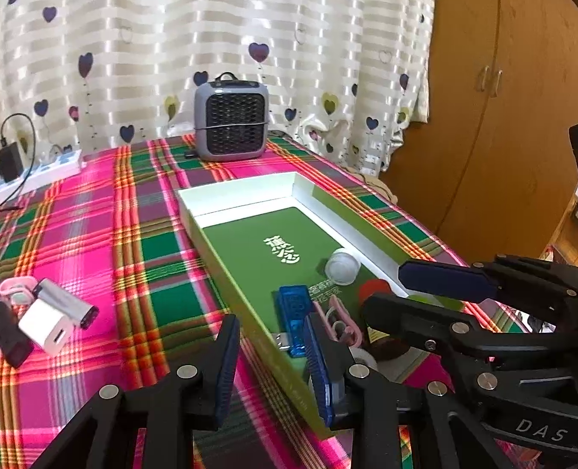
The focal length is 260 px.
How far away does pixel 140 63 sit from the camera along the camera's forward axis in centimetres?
46.9

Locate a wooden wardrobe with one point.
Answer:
(505, 112)

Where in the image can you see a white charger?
[46, 326]

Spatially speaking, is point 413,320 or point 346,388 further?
point 413,320

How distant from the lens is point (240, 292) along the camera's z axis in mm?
156

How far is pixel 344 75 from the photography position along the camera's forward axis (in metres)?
0.712

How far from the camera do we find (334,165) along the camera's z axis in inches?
18.09

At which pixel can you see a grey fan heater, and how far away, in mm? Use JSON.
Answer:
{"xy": [232, 121], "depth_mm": 372}

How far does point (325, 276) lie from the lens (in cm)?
22.6

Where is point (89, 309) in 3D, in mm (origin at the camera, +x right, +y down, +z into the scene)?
(-148, 54, 150)

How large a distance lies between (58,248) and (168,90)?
1.749 feet

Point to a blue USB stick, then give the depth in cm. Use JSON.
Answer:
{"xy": [292, 318], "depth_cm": 17.2}

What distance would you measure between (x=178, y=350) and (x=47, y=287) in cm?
13.8

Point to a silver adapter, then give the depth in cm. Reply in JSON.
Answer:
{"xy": [65, 300], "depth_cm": 14.8}

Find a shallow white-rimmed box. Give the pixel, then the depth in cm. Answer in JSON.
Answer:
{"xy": [300, 185], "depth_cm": 31.6}

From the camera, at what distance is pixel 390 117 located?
2.811 feet

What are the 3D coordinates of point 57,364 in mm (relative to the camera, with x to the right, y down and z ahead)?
(-163, 90, 114)

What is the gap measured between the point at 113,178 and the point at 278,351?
355 mm

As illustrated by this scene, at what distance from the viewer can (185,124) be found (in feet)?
2.024

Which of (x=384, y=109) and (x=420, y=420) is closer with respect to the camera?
(x=420, y=420)

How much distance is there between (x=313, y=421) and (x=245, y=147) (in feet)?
1.254

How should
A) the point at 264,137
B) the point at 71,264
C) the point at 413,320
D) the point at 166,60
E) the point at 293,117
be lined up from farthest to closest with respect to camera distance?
the point at 293,117
the point at 166,60
the point at 264,137
the point at 71,264
the point at 413,320

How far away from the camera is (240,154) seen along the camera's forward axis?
407 millimetres
